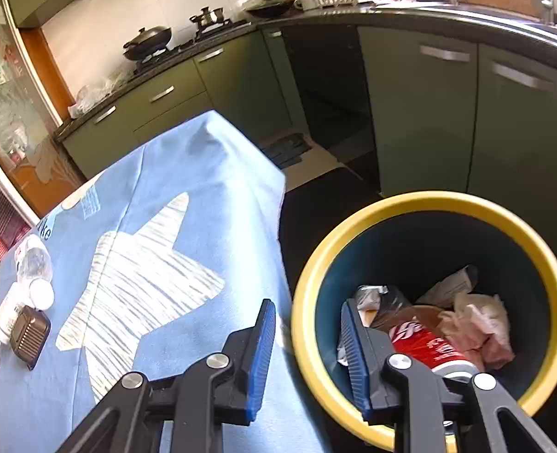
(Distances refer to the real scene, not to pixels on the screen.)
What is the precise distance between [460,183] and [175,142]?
0.633 metres

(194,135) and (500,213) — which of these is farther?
(194,135)

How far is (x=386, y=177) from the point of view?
0.954 metres

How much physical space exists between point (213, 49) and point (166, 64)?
0.257m

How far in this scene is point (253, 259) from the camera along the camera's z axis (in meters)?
0.220

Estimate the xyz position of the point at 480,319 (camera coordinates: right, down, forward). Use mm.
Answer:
(187, 86, 204)

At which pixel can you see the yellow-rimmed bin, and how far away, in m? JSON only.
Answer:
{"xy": [541, 250], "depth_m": 0.161}

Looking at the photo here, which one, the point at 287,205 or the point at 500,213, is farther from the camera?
the point at 287,205

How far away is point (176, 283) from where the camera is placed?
0.688 ft

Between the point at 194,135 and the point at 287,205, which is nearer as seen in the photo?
the point at 194,135

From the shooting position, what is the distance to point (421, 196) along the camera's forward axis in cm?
24.6

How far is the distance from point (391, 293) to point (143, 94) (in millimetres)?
1514

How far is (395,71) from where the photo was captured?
1.968ft

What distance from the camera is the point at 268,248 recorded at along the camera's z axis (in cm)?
26.2

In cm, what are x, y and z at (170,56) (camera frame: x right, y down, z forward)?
(-61.2, -92.8, 126.9)

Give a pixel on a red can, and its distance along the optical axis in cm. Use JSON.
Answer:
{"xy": [430, 347], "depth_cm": 17.9}

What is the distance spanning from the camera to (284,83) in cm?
141.7

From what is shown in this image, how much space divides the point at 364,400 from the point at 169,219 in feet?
0.836

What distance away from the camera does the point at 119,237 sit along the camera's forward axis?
287 millimetres
